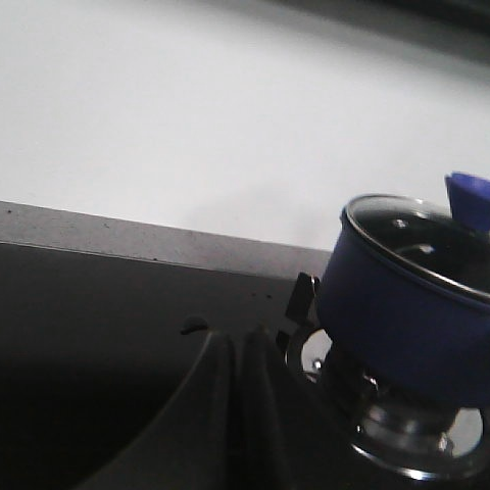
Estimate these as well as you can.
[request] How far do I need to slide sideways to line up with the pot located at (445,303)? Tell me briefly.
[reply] Should be 4.9 in right.
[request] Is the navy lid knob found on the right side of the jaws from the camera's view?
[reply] yes
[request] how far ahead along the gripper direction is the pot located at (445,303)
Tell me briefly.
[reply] 6.5 in along the approach axis.
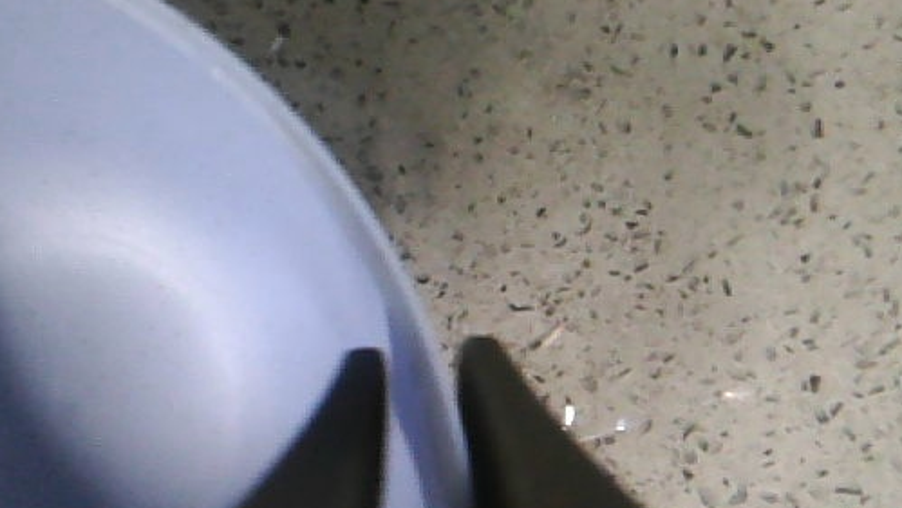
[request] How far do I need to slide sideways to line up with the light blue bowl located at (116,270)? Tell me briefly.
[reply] Should be 2.2 in left.
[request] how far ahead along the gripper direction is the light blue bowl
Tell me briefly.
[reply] 1.7 in along the approach axis.
